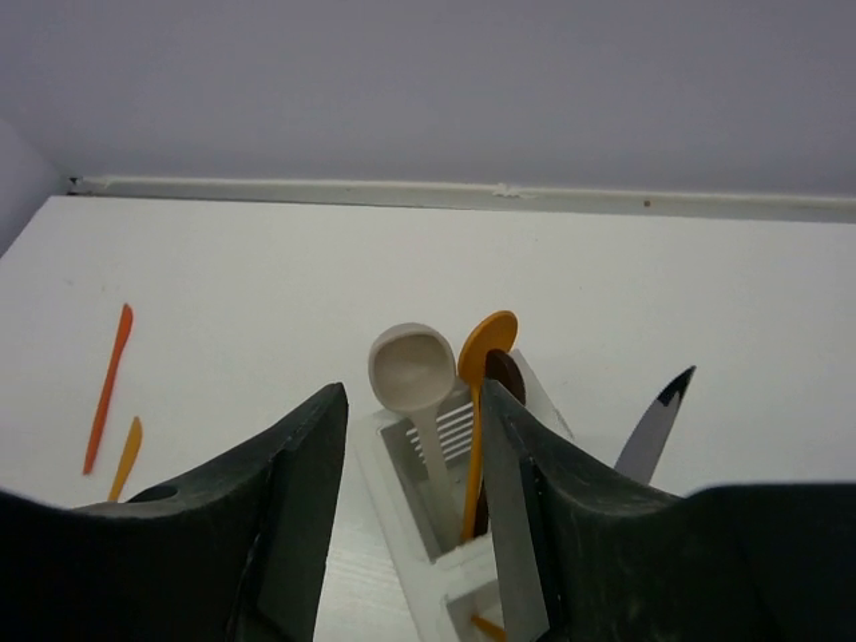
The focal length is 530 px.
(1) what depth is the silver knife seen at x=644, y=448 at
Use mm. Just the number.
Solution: 214
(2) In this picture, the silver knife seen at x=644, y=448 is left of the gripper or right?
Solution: right
